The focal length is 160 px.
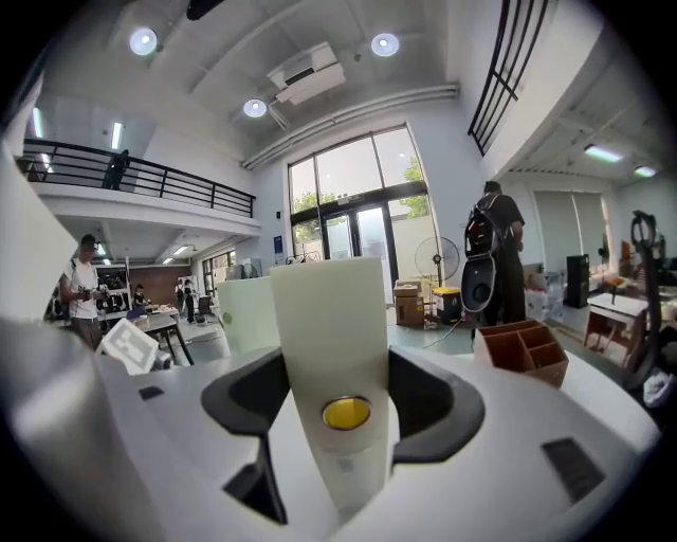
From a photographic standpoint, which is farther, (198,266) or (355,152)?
(198,266)

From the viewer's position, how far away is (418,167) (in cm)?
302.8

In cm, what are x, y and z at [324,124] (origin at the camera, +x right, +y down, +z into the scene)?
(-35.8, -358.1, 321.5)

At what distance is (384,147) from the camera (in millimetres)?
3296

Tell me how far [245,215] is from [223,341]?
11.455 feet

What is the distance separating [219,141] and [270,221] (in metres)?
2.908

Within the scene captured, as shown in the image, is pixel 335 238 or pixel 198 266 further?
pixel 198 266

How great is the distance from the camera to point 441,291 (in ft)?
7.388

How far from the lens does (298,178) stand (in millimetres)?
4267

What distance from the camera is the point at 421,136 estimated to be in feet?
8.863

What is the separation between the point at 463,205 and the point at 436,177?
794 mm

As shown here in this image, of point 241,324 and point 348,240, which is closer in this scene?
point 241,324

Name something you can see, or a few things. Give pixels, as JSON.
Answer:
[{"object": "yellow round sticker", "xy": [346, 414]}]

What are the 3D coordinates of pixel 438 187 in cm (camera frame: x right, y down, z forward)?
(199.4, -155.5, 266.8)

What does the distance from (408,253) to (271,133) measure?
5.438 m

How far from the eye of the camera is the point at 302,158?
417.2 centimetres

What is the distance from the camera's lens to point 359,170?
3.566 m

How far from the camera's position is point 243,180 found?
4179 mm
